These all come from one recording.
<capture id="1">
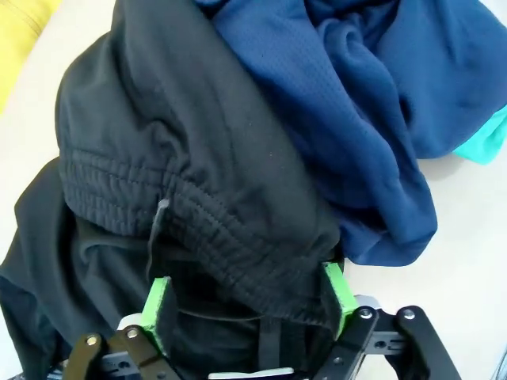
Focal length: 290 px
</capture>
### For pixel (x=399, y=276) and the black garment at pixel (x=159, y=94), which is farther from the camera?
pixel (x=399, y=276)

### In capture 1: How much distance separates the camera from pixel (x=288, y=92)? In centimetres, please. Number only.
9.9

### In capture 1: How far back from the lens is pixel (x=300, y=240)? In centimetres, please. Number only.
11.2

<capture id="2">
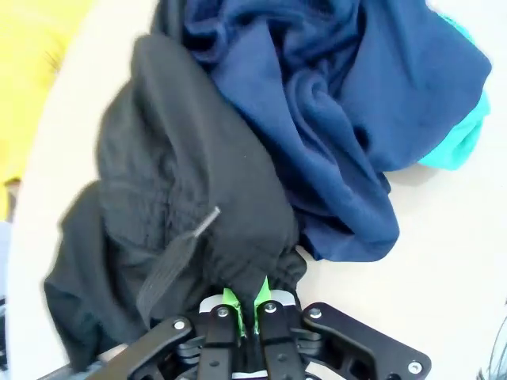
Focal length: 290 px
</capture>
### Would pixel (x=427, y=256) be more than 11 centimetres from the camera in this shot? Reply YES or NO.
YES.

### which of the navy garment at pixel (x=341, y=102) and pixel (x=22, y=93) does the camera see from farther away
pixel (x=22, y=93)

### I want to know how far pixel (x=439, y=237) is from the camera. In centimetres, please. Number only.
24.7

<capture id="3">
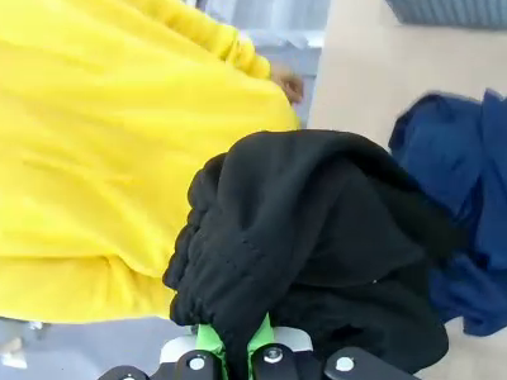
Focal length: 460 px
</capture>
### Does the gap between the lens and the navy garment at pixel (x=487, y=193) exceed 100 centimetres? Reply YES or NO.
NO.

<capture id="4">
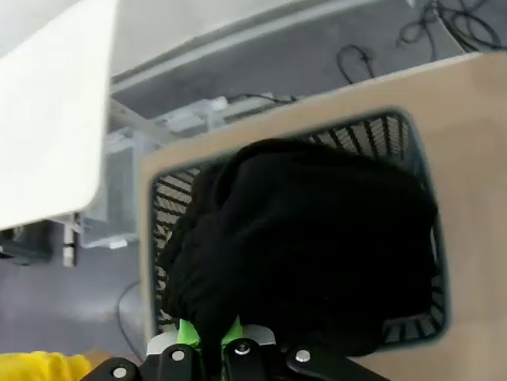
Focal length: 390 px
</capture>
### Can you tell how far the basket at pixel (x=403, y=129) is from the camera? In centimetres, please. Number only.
36.6

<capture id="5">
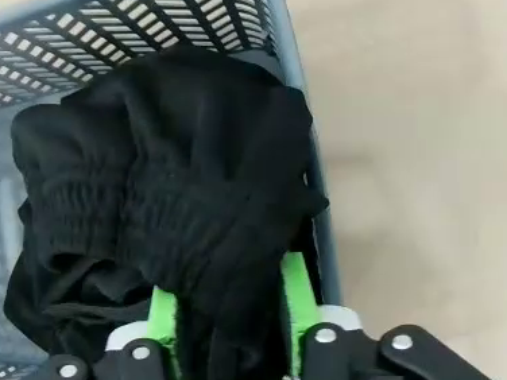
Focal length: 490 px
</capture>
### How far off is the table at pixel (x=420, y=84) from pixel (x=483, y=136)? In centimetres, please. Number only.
5.4

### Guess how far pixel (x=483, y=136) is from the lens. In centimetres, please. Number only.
29.1

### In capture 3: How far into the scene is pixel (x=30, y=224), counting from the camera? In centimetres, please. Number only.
45.3

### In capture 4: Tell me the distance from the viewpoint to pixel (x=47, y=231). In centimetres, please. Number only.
198.7

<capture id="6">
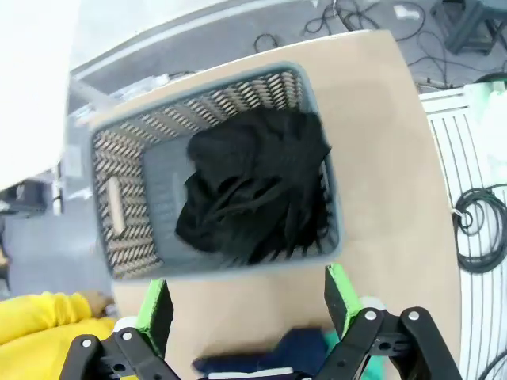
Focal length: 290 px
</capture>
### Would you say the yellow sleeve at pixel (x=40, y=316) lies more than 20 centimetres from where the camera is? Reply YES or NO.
YES.

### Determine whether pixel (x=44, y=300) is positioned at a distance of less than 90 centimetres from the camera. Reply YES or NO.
YES.

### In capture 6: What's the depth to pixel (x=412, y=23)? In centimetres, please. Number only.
116.9

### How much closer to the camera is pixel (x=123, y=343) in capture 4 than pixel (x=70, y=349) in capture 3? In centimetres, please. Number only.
64.4

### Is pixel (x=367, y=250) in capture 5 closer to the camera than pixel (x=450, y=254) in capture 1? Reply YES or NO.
NO.

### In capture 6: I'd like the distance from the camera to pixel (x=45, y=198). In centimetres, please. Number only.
169.1

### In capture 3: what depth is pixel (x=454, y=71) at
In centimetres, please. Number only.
63.2

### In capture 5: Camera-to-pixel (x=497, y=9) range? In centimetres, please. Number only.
28.7

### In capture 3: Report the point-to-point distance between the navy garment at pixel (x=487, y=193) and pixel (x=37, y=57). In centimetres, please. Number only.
52.9

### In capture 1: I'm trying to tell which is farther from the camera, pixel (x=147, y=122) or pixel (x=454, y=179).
pixel (x=454, y=179)

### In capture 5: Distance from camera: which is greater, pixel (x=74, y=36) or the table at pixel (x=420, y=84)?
table at pixel (x=420, y=84)

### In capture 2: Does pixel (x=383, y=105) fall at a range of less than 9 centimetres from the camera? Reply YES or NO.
NO.

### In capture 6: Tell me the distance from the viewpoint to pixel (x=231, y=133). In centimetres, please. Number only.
30.3

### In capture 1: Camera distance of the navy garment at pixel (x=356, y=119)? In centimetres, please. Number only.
9.5

